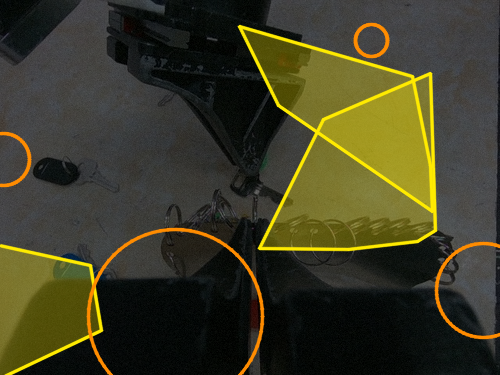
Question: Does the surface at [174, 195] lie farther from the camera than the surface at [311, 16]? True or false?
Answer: false

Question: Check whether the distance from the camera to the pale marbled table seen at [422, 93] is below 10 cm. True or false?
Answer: false

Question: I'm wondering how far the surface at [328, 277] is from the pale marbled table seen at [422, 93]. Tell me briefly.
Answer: Approximately 18 cm.

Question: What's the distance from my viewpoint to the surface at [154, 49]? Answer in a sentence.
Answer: The surface at [154, 49] sits about 13 cm away.

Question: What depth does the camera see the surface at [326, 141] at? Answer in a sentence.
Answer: The camera is 26 cm from the surface at [326, 141].

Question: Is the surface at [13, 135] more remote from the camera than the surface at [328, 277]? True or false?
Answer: true

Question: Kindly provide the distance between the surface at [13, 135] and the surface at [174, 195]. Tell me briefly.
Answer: Looks like 19 cm.

